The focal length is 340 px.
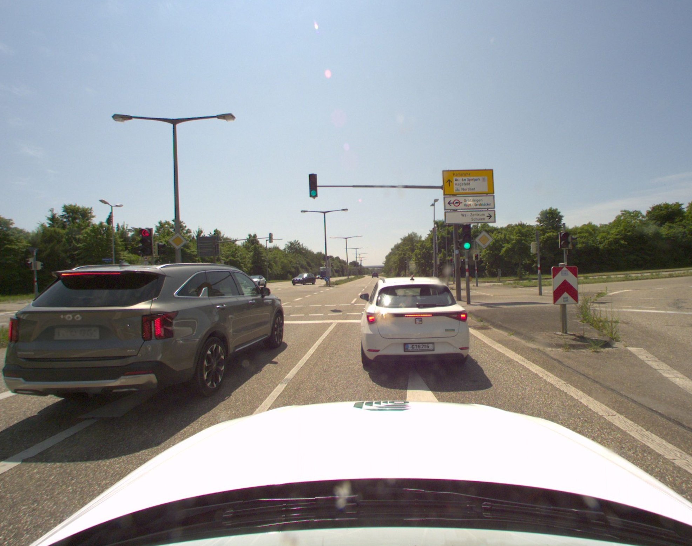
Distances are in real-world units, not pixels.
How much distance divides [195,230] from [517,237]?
199 ft

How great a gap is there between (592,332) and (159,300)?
746 cm

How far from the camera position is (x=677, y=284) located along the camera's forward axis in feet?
68.2

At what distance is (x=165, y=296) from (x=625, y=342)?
25.2ft

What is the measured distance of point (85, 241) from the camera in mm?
50040

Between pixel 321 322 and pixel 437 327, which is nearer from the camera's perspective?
pixel 437 327

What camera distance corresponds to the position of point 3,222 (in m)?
46.7

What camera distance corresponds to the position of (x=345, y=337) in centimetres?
806

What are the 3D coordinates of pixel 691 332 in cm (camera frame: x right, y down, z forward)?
(756, 129, 677)

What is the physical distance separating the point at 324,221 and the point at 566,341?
3632 cm

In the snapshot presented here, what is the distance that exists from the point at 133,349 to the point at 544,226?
59.4 metres

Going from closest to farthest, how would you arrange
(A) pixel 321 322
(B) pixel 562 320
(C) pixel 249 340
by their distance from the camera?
1. (C) pixel 249 340
2. (B) pixel 562 320
3. (A) pixel 321 322

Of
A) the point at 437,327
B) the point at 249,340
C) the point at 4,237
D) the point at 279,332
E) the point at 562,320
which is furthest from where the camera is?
the point at 4,237

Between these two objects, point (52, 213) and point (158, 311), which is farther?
point (52, 213)

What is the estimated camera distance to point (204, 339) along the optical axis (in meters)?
4.38

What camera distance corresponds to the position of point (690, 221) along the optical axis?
52.2 metres

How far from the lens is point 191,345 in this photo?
4.12 m

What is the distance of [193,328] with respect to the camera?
4096mm

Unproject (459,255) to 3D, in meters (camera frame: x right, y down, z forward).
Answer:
(16.30, -2.48, 47.29)

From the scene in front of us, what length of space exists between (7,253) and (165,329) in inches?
2305

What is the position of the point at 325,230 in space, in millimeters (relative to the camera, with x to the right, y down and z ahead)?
(-2219, -5055, 41109)

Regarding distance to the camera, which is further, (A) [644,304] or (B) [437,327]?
(A) [644,304]

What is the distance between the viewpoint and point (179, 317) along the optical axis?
394cm
